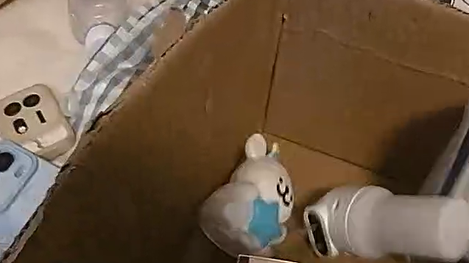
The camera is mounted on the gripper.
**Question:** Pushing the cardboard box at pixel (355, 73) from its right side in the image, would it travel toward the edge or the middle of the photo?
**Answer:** the middle

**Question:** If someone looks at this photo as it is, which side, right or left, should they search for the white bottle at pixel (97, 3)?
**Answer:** left

